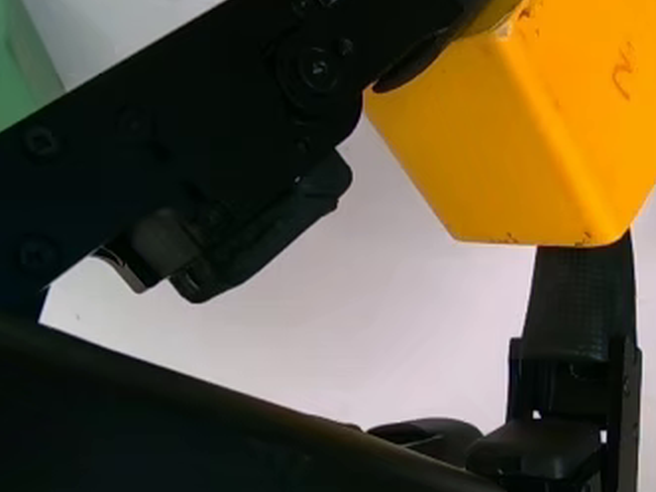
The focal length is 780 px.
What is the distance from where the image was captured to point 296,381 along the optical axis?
0.451m

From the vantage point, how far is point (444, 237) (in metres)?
0.392

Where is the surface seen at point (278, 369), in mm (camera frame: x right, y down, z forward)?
(-26, 69, 438)

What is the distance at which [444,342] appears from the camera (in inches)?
17.99

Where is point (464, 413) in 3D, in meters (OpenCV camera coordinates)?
(0.094, 0.116, 0.525)

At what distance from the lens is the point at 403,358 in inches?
18.04

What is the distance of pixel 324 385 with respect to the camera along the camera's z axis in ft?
1.510

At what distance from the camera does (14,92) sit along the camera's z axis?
23.4cm

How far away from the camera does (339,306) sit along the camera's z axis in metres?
0.410

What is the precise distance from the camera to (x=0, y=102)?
0.770 feet

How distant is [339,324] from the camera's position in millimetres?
422
